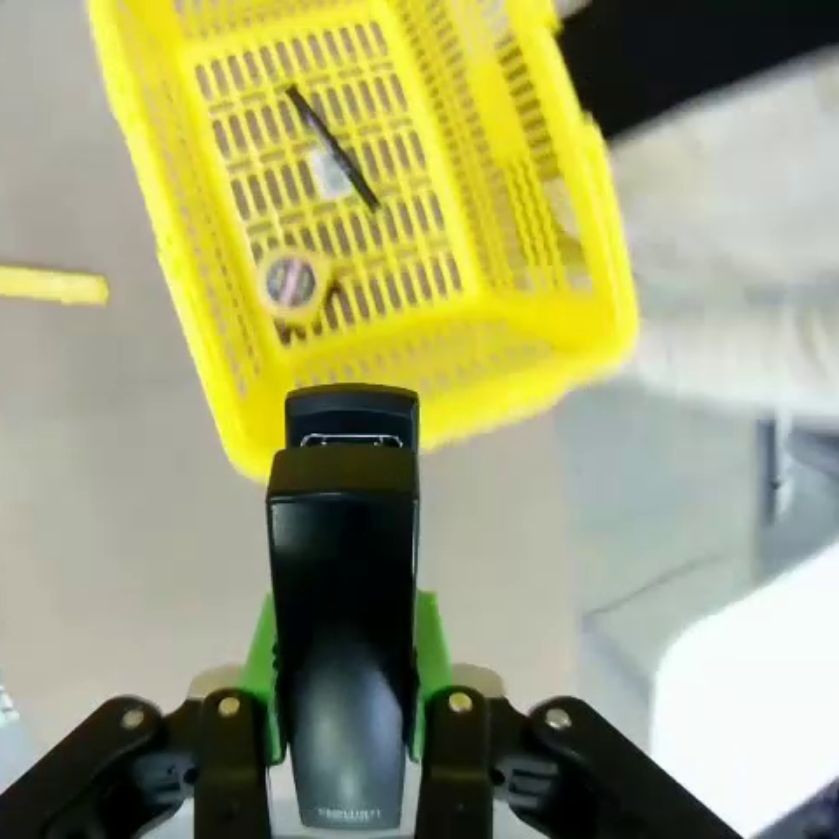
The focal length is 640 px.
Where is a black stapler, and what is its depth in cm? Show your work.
Location: (343, 647)
Opposite edges: (275, 607), (415, 607)
Apparent span = 415 - 275 = 140 px
True span ~ 2.8 cm
Depth = focal length * true span / apparent span = 640 * 2.8 / 140 = 12.8 cm
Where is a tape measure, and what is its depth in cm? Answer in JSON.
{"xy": [291, 282], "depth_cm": 47.8}
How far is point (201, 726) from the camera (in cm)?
10.6
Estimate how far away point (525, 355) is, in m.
0.386
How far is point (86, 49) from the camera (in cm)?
44.0
